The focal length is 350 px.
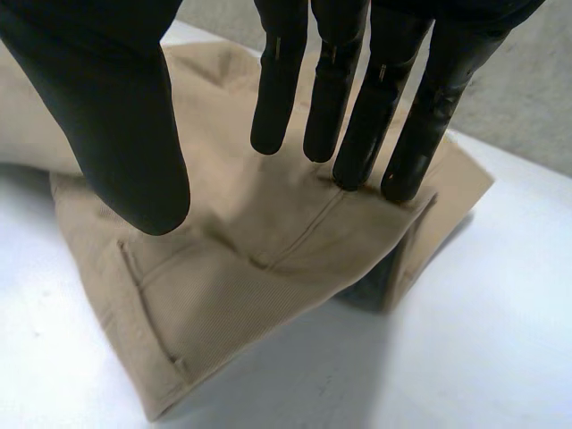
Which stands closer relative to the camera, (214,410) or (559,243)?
(214,410)

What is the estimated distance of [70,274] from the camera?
156mm

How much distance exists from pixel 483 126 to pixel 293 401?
0.59 meters

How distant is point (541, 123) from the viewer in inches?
20.86

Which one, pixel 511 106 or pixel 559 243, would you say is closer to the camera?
pixel 559 243

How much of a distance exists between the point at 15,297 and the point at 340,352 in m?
0.14

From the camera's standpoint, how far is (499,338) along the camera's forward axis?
0.624 feet

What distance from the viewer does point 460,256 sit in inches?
9.76

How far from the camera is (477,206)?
1.097 ft

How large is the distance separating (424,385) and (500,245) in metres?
0.18

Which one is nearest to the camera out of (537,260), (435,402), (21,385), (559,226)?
(21,385)

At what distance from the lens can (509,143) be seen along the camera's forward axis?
0.56 m

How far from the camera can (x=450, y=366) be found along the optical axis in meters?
0.17

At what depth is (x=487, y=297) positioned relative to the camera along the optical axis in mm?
217

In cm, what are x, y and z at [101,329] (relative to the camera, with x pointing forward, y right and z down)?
(13.8, -7.1, 4.6)

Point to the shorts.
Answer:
[233, 269]

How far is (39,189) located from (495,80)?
0.61 m

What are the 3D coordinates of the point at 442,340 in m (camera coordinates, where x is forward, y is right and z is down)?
(0.177, 0.081, 0.065)
